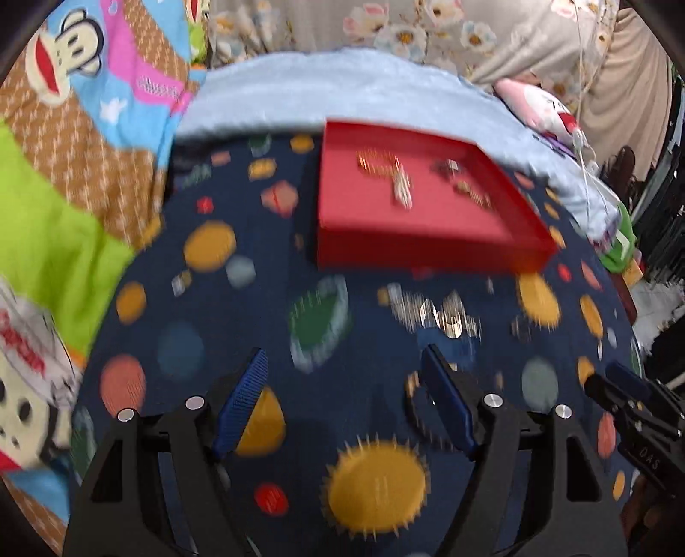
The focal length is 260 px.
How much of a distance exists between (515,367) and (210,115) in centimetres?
54.4

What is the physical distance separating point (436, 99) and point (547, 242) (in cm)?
58.9

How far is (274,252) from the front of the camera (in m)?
0.227

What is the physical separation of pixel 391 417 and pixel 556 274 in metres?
0.272

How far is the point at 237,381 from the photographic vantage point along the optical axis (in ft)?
0.273

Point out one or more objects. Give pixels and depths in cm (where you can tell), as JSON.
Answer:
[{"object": "red tray", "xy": [410, 251], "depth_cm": 20.4}, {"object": "cartoon monkey blanket", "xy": [77, 107]}, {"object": "light blue sheet", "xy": [299, 89], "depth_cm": 45.5}, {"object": "dark beaded bracelet", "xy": [422, 411]}, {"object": "silver chain", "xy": [436, 315]}, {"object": "cloth", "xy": [213, 325], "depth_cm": 17.9}]

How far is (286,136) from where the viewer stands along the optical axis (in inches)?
14.69

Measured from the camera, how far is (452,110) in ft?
1.734

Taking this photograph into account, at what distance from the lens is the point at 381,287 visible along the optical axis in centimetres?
21.3

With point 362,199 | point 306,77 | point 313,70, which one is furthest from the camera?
point 313,70

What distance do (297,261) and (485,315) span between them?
6.76 inches

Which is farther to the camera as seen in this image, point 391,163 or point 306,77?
point 306,77

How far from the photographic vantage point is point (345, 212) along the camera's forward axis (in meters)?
0.265

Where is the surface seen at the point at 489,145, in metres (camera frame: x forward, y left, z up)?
(0.400, -0.281, 0.253)

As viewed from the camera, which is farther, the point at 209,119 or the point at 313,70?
the point at 313,70

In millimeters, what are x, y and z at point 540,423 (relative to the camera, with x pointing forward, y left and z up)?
(59, -66, -48)

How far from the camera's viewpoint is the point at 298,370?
0.168m

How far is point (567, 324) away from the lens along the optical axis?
0.680 ft
